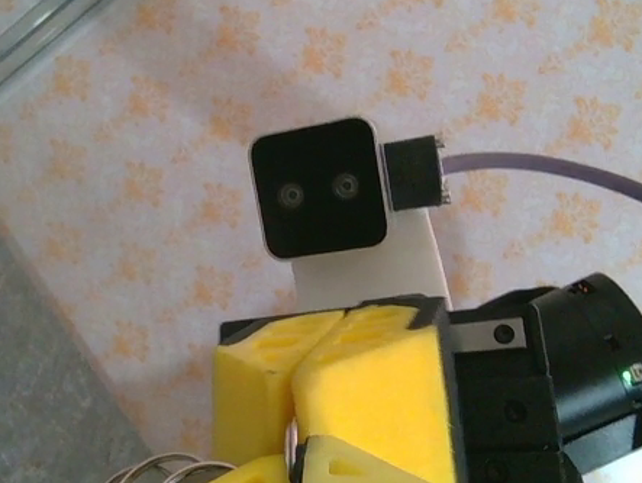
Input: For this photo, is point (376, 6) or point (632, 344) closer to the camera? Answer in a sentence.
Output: From the camera's viewpoint, the closer of point (376, 6) and point (632, 344) is point (632, 344).
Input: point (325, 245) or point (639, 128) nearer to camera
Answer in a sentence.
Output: Between point (325, 245) and point (639, 128), the one that comes first in depth is point (325, 245).
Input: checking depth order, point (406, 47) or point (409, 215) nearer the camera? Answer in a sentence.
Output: Comparing how far point (406, 47) and point (409, 215) are from the camera, the nearer is point (409, 215).
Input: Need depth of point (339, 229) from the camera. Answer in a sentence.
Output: Looking through the camera, point (339, 229) is about 184 millimeters away.
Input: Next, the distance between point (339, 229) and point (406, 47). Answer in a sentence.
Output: A straight line from point (339, 229) to point (406, 47) would be 460 millimeters long.
